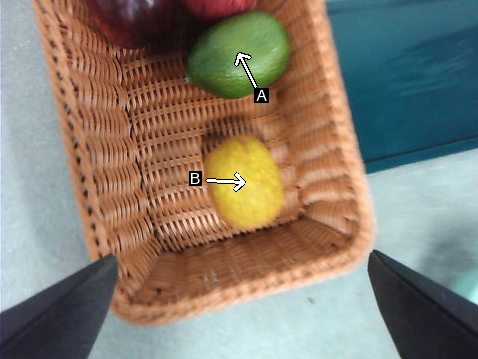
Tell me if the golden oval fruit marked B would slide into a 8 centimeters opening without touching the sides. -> Yes.
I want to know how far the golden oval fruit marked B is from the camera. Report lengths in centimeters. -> Approx. 23.9 centimeters.
